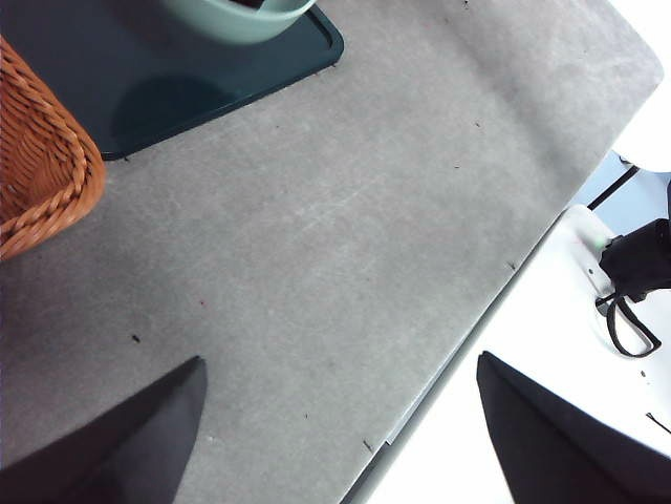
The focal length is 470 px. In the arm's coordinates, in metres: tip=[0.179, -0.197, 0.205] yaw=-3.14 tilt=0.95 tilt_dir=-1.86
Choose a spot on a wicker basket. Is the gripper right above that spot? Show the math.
Wicker basket: pixel (52, 168)
Going straight down, the gripper lands at: (223, 459)
Offset right in the image: about -0.115 m
Offset up in the image: about 0.129 m
Image right, in the arm's axes = (cos(yaw), sin(yaw)) = (cos(-3.14), sin(-3.14)) = (-1.000, -0.002)
Image up, in the arm's axes = (-sin(yaw), cos(yaw)) = (0.002, -1.000)
Move = offset right * image right + offset up * image up = -0.115 * (-1.000, -0.002) + 0.129 * (0.002, -1.000) = (0.115, -0.129) m
Goal = tip + move = (0.179, -0.197) + (0.115, -0.129) = (0.294, -0.326) m
Length of the move = sqrt(0.115^2 + (-0.129)^2) = 0.173 m
Lined up (within 0.02 m)? 0.173 >= 0.02, so no
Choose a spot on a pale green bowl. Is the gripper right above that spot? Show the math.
Pale green bowl: pixel (226, 21)
Going straight down, the gripper lands at: (223, 459)
Offset right in the image: about -0.045 m
Offset up in the image: about 0.216 m
Image right, in the arm's axes = (cos(yaw), sin(yaw)) = (cos(-3.14), sin(-3.14)) = (-1.000, -0.002)
Image up, in the arm's axes = (-sin(yaw), cos(yaw)) = (0.002, -1.000)
Move = offset right * image right + offset up * image up = -0.045 * (-1.000, -0.002) + 0.216 * (0.002, -1.000) = (0.045, -0.216) m
Goal = tip + move = (0.179, -0.197) + (0.045, -0.216) = (0.224, -0.413) m
Length of the move = sqrt(0.045^2 + (-0.216)^2) = 0.221 m
Lined up (within 0.02 m)? 0.221 >= 0.02, so no
